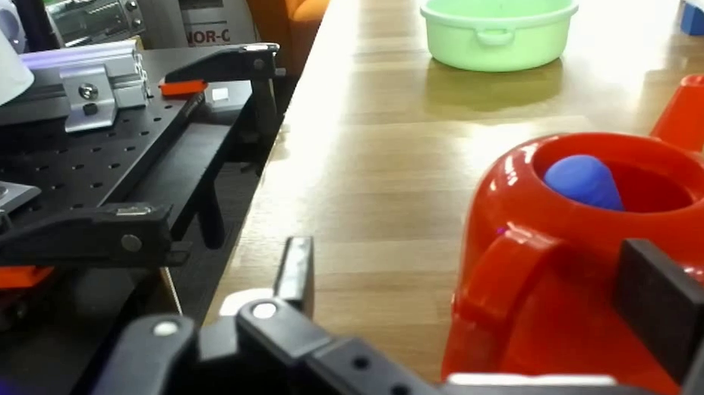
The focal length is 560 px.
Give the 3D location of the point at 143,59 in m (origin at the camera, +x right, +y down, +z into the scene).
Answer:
(-0.231, -0.154, 0.623)

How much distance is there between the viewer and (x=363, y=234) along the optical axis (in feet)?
1.04

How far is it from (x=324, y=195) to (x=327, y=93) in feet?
0.61

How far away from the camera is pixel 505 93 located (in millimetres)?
484

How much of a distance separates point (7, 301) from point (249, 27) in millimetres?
2377

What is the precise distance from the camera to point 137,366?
97 mm

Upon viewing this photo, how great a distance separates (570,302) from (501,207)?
0.125 ft

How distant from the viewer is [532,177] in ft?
0.62

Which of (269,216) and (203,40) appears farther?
(203,40)

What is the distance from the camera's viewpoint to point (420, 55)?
59.5cm

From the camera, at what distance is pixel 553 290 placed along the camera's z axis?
0.17 meters

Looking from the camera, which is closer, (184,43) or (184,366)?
(184,366)

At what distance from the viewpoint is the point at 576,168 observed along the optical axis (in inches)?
7.49

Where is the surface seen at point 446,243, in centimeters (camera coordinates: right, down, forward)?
(5.2, 2.5, 30.3)

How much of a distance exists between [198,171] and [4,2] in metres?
0.39

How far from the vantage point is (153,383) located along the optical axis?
0.09m

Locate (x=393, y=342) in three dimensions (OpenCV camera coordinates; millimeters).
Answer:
(18, 63, 244)

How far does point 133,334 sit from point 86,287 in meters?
0.20

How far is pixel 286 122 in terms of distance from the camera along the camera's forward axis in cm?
46.4

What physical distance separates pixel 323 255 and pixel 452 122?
0.19 meters

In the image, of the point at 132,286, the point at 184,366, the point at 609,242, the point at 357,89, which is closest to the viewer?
the point at 184,366

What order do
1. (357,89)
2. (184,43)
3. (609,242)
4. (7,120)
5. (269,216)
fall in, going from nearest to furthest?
(609,242) → (269,216) → (7,120) → (357,89) → (184,43)

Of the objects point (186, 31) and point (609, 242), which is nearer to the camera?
point (609, 242)
